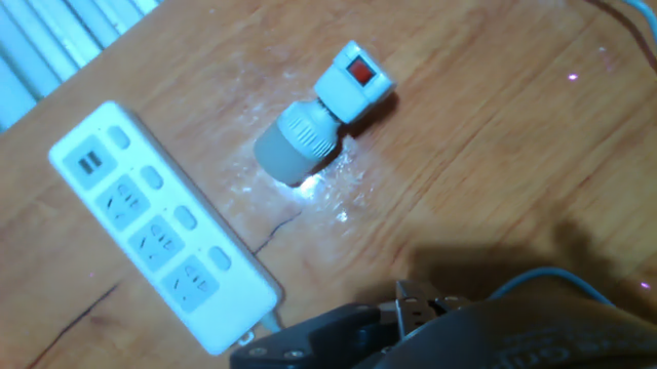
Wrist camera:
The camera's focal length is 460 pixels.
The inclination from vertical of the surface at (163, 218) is 88°.
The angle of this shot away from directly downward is 3°.
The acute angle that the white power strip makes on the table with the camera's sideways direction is 50°.
